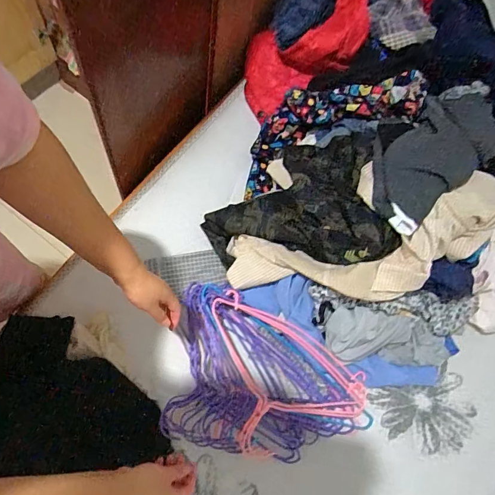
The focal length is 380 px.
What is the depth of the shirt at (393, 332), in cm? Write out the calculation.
Edges: (323, 332), (445, 339)
Physical size: about 24.6 cm
Apparent size = sqrt((445 - 323)^2 + (339 - 332)^2) = 122 px
Distance = focal length * physical size / apparent size = 380 * 24.6 / 122 = 76.6 cm
